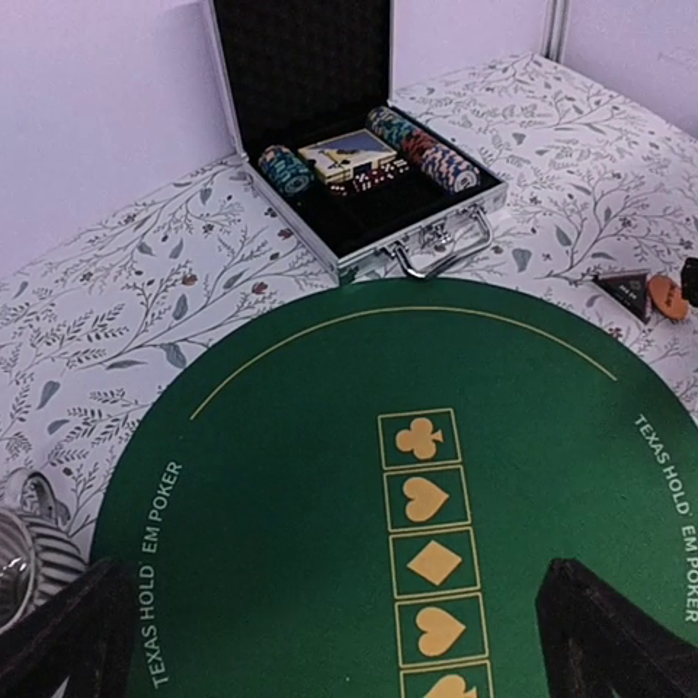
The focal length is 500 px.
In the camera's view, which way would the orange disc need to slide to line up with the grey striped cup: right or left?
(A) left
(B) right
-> (A) left
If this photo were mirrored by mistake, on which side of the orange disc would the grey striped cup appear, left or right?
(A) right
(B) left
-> (A) right
